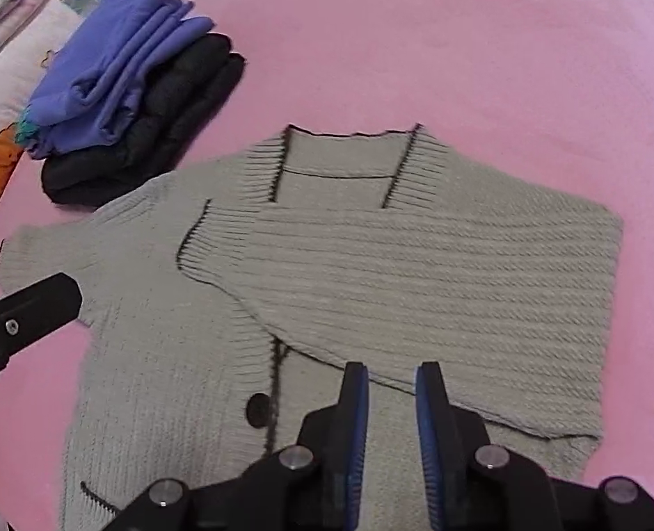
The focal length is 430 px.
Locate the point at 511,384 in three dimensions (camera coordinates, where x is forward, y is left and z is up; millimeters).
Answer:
(257, -122, -81)

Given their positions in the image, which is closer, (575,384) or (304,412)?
(575,384)

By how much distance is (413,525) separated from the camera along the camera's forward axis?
9.48 inches

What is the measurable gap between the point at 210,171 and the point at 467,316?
0.313 metres

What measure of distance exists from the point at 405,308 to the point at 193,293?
0.648 ft

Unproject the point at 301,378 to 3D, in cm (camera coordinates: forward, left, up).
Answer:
(31.4, 2.1, -8.5)

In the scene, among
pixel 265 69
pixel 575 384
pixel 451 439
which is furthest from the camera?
pixel 265 69

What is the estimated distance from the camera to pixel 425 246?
32.4 centimetres

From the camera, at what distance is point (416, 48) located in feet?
1.472

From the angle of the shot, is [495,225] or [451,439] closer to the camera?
[451,439]

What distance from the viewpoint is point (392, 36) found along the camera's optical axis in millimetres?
474

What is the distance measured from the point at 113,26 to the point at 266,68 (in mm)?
225

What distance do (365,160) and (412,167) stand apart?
0.048 meters

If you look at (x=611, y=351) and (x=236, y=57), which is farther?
(x=236, y=57)

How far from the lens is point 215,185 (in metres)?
0.436

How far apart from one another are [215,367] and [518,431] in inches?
9.51

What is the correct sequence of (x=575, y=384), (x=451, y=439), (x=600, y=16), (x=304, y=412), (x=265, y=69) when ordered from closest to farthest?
(x=451, y=439) → (x=575, y=384) → (x=304, y=412) → (x=600, y=16) → (x=265, y=69)

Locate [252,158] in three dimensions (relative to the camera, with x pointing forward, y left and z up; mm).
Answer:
(434, 80, 111)

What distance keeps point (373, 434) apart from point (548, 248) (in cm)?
18.6

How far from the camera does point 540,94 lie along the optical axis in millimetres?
358

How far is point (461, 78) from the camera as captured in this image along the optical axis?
40.1cm

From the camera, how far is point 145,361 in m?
0.370

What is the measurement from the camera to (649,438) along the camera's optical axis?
21.0 centimetres
